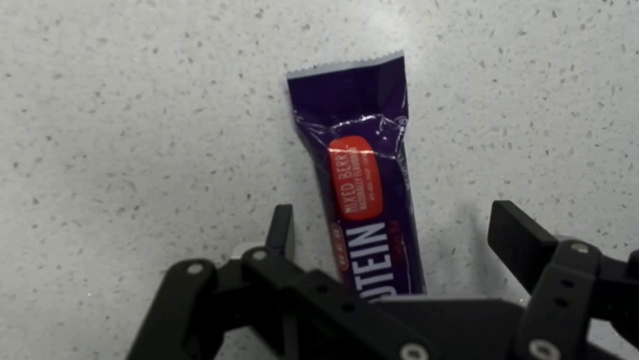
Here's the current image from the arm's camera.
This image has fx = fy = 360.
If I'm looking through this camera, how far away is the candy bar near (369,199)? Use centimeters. 15.4 centimetres
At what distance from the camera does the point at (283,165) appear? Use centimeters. 16.7 centimetres
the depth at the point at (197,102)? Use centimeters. 16.0 centimetres
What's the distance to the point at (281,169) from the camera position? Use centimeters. 16.7 centimetres
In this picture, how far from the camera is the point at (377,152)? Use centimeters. 15.3 centimetres
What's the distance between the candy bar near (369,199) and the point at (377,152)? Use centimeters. 2.0 centimetres
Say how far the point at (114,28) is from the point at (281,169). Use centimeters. 9.1 centimetres
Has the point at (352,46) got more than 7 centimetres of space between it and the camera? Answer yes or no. yes
